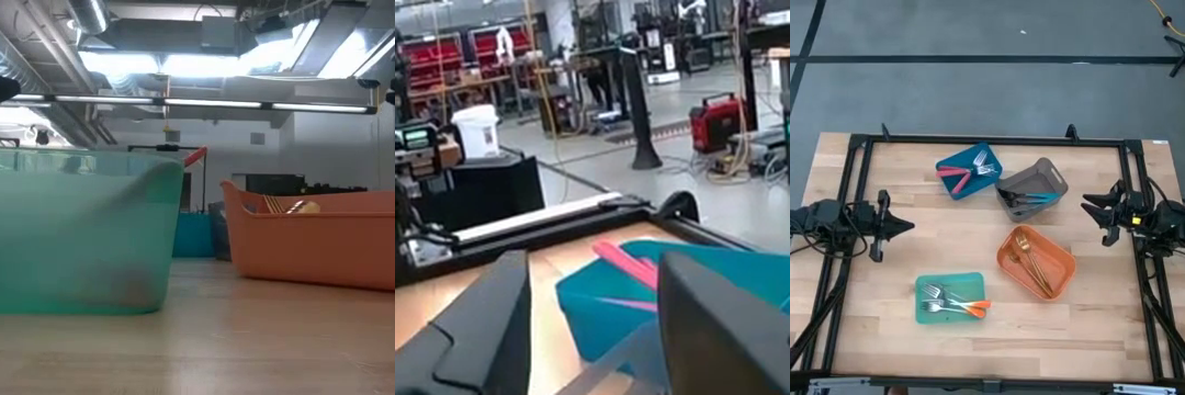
* **depth of pixel (x=428, y=131):** 0.60 metres
* **distance between pixel (x=521, y=339) and pixel (x=700, y=114):** 5.28 metres
* **closer to viewer pixel (x=700, y=114) vs pixel (x=789, y=146):** pixel (x=789, y=146)
* **pixel (x=547, y=115) camera range:** 5.53 metres
